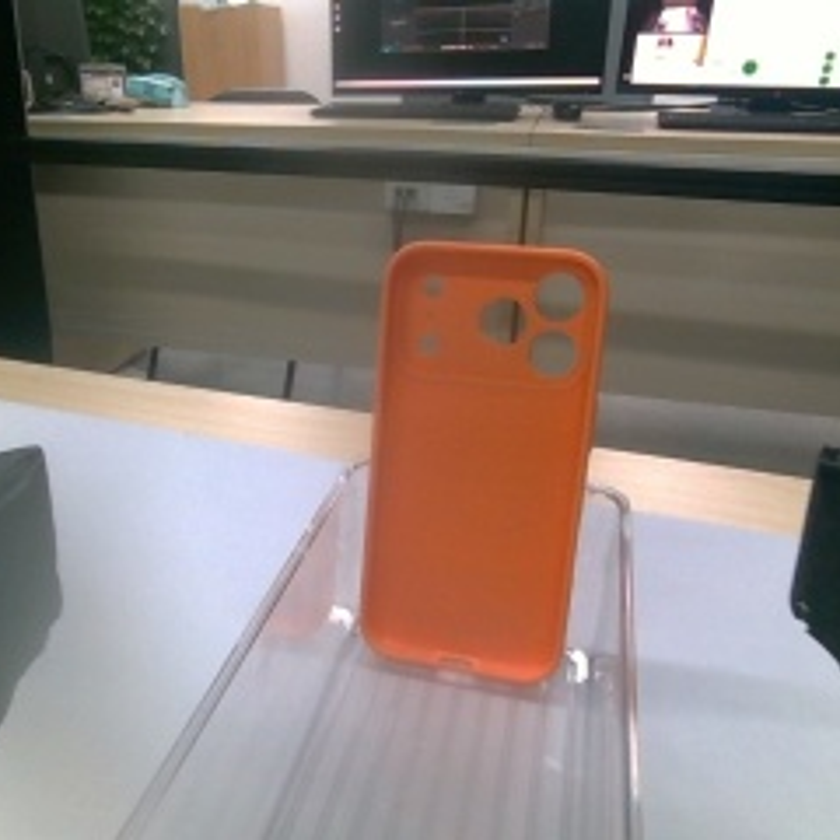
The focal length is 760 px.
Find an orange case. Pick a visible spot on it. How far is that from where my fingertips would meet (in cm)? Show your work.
Where the fingertips would meet: at (416, 463), depth ≈ 11.2 cm
Orange case: at (484, 421), depth ≈ 26.8 cm
Ahead = object depth − fingertip depth = 26.8 − 11.2 = 15.6 cm
Right of the fingertips ≈ 3.6 cm
Down from the fingertips ≈ -0.5 cm
Straight-line distance = √(ahead² + right² + down²) = √(15.6² + 3.6² + (-0.5)²) = 16.0 cm
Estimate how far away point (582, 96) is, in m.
1.620
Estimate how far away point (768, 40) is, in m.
1.431
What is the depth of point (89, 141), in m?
1.189
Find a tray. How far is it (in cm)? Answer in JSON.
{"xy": [337, 743], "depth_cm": 25.3}
